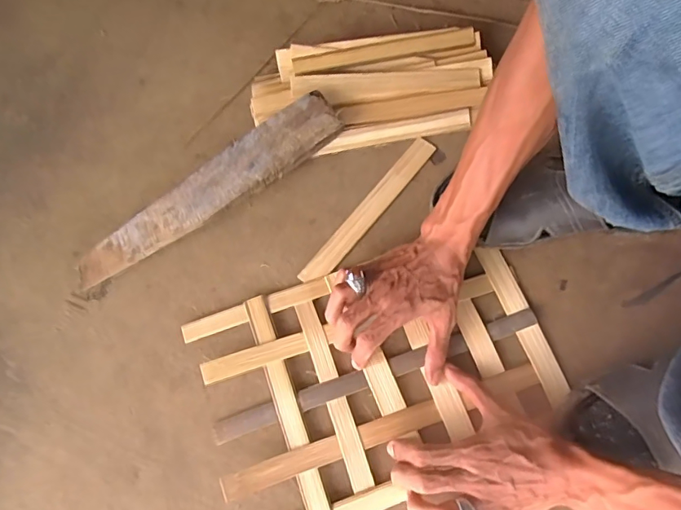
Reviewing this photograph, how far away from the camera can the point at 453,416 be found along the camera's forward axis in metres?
0.466

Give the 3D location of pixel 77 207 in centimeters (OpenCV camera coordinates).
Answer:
(-29.8, -5.4, 53.9)

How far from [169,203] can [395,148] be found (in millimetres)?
269

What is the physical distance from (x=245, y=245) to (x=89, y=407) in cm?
22.0

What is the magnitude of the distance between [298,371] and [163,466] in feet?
0.500

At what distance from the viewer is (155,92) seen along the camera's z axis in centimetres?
59.5

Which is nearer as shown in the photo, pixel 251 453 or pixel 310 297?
pixel 251 453

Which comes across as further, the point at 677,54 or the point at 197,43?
the point at 197,43

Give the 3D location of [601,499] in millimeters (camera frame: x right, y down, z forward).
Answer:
(206, 192, 381)

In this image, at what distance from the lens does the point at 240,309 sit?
491 mm

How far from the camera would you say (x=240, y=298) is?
0.501 metres

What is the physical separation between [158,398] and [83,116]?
36.7cm

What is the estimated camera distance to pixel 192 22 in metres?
0.634

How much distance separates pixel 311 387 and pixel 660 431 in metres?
0.314

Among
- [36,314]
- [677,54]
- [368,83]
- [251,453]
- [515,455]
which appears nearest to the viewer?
[677,54]

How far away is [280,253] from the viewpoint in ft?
1.709

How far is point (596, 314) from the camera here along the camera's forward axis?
511 millimetres

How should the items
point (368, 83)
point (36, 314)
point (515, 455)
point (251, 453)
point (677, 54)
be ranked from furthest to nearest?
1. point (368, 83)
2. point (36, 314)
3. point (251, 453)
4. point (515, 455)
5. point (677, 54)

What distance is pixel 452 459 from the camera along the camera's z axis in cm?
40.9

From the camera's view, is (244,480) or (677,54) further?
(244,480)

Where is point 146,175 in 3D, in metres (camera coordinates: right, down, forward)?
(-0.223, -0.092, 0.549)

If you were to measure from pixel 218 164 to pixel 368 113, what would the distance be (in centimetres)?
18.9

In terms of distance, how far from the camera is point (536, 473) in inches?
15.92
